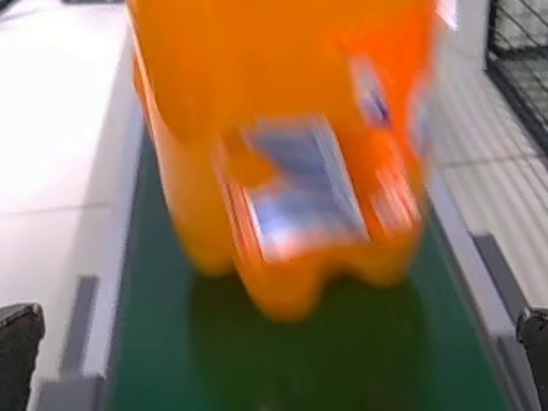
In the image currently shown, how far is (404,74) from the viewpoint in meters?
0.14

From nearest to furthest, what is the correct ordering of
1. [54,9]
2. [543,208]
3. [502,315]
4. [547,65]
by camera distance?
[502,315]
[543,208]
[547,65]
[54,9]

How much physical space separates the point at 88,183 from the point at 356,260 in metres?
0.23

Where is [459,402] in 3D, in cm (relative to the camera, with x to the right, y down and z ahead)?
(3.5, 3.8, 13.4)

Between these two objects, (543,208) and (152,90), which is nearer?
(152,90)

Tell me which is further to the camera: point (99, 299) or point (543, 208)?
point (543, 208)

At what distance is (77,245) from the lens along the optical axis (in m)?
0.30

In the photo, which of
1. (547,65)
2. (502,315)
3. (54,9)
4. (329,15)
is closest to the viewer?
(329,15)

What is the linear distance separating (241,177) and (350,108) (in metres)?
0.02

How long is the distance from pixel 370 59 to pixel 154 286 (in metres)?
0.07

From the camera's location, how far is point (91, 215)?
322 mm

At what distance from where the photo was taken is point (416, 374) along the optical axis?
0.461 ft

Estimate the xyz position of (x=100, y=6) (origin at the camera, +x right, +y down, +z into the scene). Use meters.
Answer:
(-0.138, -0.157, 0.564)

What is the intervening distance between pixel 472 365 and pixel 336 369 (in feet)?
0.09

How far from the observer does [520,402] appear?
133 mm

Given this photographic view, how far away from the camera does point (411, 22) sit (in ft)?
0.44

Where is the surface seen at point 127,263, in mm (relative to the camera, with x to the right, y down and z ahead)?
(-37, 15, 176)

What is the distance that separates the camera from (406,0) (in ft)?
0.43

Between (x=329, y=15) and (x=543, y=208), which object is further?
(x=543, y=208)

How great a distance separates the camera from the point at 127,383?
0.468 feet

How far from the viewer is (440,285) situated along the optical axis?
0.16 m

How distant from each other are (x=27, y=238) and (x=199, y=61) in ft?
0.68

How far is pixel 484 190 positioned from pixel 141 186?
6.65 inches
